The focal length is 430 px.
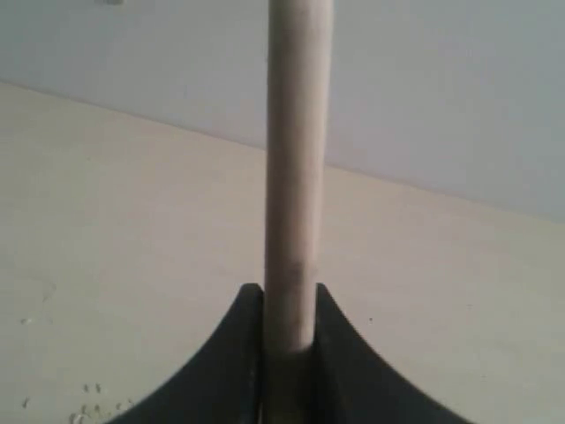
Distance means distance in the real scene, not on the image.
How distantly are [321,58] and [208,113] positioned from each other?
43.7 centimetres

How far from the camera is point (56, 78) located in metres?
0.494

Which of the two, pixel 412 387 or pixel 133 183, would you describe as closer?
pixel 412 387

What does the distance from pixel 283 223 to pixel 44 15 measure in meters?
0.495

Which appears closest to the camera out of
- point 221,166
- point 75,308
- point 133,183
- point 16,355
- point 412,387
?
point 412,387

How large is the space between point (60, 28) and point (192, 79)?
0.482ft

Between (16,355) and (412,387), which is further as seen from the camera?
(16,355)

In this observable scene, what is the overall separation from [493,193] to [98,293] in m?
0.431

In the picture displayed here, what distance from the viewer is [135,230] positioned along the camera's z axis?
0.332 m

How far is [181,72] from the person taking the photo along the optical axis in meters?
0.475

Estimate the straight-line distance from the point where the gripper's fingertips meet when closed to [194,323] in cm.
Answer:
16.4

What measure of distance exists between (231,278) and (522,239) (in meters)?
0.322

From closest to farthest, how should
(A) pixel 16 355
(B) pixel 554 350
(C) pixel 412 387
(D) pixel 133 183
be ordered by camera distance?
1. (C) pixel 412 387
2. (A) pixel 16 355
3. (B) pixel 554 350
4. (D) pixel 133 183

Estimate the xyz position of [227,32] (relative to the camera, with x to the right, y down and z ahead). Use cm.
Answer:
(-5.5, -16.8, 44.9)

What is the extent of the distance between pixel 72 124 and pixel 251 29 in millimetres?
209

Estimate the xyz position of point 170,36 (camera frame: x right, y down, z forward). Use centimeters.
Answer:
(-11.6, -16.6, 45.8)

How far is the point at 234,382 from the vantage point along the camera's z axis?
73 mm

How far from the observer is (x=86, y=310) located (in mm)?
260

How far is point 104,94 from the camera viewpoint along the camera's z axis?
49.7 centimetres

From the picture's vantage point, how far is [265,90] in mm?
474

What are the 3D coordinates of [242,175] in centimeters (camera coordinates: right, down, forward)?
(-4.0, -2.1, 44.2)

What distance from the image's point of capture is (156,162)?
425 mm

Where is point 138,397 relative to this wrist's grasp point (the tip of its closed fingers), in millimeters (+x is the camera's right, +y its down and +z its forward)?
(-72, 70, 102)

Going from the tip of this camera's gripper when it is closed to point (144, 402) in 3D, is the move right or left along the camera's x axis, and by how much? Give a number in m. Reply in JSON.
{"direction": "left", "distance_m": 0.020}

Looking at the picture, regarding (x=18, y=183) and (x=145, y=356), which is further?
(x=18, y=183)

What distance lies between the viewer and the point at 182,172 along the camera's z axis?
0.422 meters

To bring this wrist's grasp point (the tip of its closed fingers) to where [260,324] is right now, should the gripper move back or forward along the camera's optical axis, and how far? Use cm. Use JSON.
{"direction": "back", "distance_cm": 2.3}
